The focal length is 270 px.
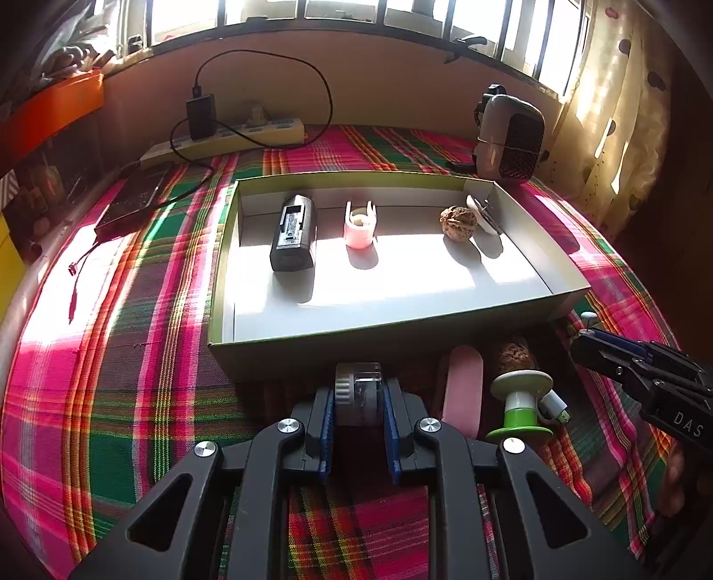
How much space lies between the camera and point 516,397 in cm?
10.8

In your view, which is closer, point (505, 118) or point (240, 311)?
point (240, 311)

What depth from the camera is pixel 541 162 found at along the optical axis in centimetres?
58.2

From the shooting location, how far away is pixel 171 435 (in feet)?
0.33

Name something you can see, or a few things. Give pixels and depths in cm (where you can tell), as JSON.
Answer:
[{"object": "shallow open cardboard box", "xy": [383, 332], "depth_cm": 11.3}, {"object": "green-based white spool", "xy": [522, 408], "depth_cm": 10.2}, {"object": "clear ribbed roll", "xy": [359, 385]}, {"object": "pink oblong case", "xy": [464, 388], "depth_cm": 10.9}, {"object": "plaid-clothed table", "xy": [133, 357], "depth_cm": 12.0}]

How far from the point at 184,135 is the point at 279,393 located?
0.48 metres

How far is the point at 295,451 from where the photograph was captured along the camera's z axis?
70mm

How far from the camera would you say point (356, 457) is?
10.7 centimetres

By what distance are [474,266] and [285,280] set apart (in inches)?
5.46

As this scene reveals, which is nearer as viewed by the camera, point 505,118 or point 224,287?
point 224,287

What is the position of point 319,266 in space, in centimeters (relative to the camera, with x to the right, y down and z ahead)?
(-2.5, -2.4, 17.7)

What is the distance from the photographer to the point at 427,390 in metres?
0.13

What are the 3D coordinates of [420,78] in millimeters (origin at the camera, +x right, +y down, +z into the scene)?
(123, -433, 391)

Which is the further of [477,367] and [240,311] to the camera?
[240,311]

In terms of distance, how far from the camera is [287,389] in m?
0.12

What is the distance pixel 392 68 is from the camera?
0.37 meters

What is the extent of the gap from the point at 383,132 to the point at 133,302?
47.0cm

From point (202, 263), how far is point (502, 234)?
0.859 feet
